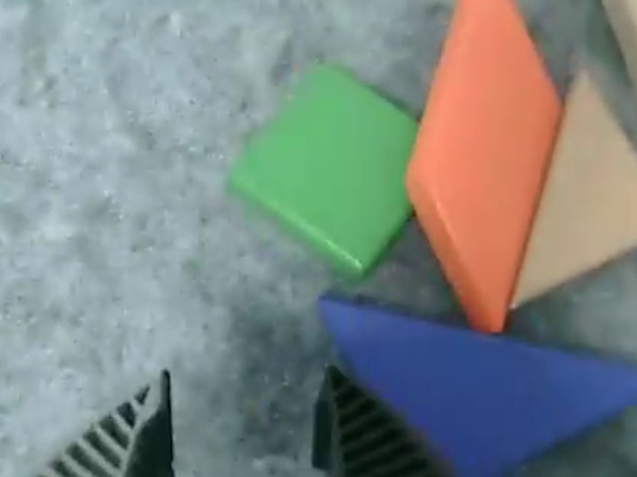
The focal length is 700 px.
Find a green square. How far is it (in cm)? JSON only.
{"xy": [328, 168], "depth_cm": 13.3}
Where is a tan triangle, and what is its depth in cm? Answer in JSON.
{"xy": [594, 208], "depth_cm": 12.4}
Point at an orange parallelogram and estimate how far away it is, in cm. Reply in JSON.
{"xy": [482, 140], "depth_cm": 12.1}
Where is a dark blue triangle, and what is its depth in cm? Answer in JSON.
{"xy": [479, 388], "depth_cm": 12.2}
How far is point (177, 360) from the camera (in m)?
0.146
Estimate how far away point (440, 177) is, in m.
0.117
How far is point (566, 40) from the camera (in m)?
0.139
